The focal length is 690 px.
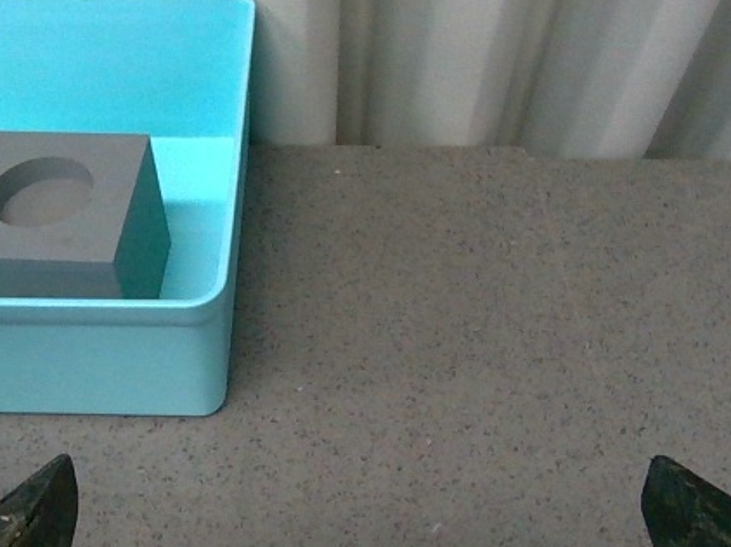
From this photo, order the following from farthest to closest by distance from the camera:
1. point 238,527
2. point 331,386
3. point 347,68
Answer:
point 347,68 > point 331,386 > point 238,527

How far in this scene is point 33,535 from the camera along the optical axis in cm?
7.7

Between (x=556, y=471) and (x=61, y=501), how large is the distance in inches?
11.18

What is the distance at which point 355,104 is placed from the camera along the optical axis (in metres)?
0.503

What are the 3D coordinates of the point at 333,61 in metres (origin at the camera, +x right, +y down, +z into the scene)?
(-0.022, -0.138, 0.459)

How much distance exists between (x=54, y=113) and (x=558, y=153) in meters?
0.361

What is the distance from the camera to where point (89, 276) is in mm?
295

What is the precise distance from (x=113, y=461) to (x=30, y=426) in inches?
1.90

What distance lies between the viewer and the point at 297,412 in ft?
1.114

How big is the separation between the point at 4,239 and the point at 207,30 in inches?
7.74

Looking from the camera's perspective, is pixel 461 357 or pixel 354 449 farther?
pixel 461 357

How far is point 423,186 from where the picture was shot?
0.466 m

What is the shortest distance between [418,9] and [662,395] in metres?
0.271

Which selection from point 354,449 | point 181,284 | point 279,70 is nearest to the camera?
point 354,449

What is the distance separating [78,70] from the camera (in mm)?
433

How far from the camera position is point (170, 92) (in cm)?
45.0

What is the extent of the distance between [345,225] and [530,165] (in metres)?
0.142

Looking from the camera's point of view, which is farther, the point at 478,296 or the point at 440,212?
the point at 440,212

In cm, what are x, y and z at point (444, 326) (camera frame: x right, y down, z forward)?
(4.3, 2.9, 38.6)

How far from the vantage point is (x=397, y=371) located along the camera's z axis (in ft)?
1.188

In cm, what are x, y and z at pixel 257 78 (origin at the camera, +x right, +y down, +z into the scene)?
(-7.1, -12.6, 45.1)

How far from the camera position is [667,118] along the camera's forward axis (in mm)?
512
